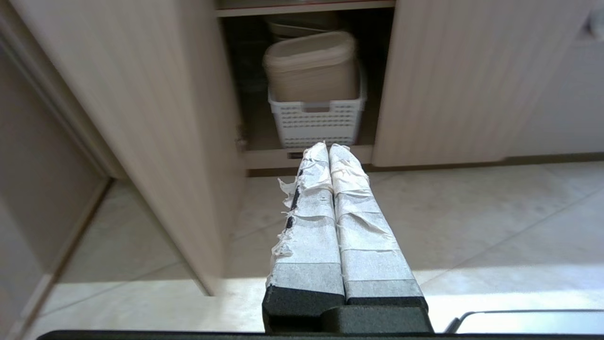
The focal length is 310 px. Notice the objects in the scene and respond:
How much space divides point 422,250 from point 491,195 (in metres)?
0.306

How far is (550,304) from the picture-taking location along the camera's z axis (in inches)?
27.28

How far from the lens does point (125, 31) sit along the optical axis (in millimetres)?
408

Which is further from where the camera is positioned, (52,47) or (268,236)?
(268,236)

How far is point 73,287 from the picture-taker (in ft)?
2.620

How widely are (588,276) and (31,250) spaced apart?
136.0cm

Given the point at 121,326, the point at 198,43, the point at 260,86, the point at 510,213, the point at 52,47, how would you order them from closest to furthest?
the point at 52,47 < the point at 198,43 < the point at 121,326 < the point at 510,213 < the point at 260,86

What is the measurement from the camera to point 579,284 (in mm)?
720

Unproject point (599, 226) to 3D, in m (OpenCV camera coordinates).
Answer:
(0.807, 0.139, 0.823)

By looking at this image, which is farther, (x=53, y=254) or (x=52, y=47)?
(x=53, y=254)

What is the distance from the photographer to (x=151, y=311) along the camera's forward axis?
2.455ft

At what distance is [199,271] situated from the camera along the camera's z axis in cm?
64.6

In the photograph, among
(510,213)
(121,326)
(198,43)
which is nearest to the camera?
(198,43)

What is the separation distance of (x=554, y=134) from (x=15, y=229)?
1439 millimetres

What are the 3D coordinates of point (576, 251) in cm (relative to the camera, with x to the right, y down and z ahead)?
(70.5, 19.6, 77.9)

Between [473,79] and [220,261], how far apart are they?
77.0cm

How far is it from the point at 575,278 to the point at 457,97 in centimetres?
52.0

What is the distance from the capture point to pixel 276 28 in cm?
89.7

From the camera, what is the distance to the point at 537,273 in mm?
744

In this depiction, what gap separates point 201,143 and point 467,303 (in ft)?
2.295

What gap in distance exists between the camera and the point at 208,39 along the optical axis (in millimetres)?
665

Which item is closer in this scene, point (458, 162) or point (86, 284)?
point (86, 284)

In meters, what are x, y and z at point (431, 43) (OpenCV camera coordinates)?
(0.288, -0.294, 0.679)
